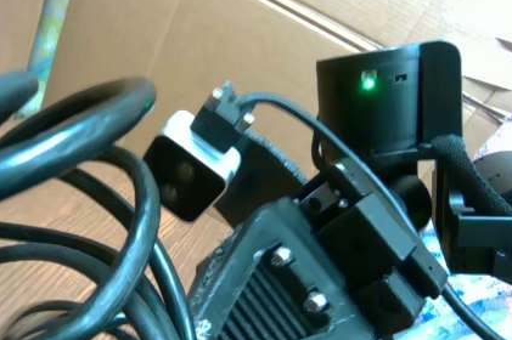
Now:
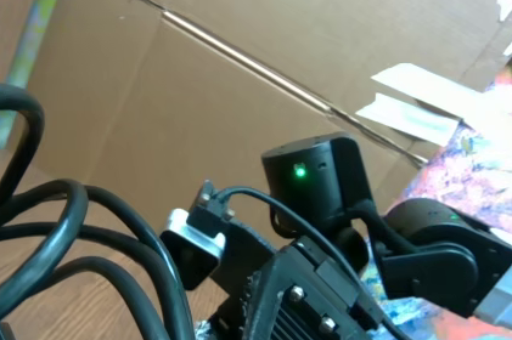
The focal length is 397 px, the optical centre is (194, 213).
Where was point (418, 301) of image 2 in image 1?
[491, 280]
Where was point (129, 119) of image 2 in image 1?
[163, 79]
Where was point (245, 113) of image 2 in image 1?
[289, 66]
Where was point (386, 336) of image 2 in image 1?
[450, 316]
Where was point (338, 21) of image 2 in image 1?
out of view
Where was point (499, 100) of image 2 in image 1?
out of view
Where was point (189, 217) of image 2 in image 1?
moved
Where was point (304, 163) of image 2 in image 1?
moved
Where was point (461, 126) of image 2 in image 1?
out of view
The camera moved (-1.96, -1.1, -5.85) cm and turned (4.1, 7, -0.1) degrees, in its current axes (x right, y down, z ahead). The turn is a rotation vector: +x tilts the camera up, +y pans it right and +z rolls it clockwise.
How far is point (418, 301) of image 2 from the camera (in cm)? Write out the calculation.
Same point in image 1: (491, 280)
Lens distortion: small
Corrected for the turn = (491, 280) rotated by (-4.1, -7, 0.1) degrees = (425, 304)
Shift in x = 425 - 418 = 7 px, too small to triangulate
Estimated depth: about 88.1 cm
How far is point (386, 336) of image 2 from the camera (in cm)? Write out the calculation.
Same point in image 1: (450, 316)
Lens distortion: small
Corrected for the turn = (450, 316) rotated by (-4.1, -7, 0.1) degrees = (390, 339)
Shift in x = 390 - 386 = 4 px, too small to triangulate
Estimated depth: about 92.8 cm
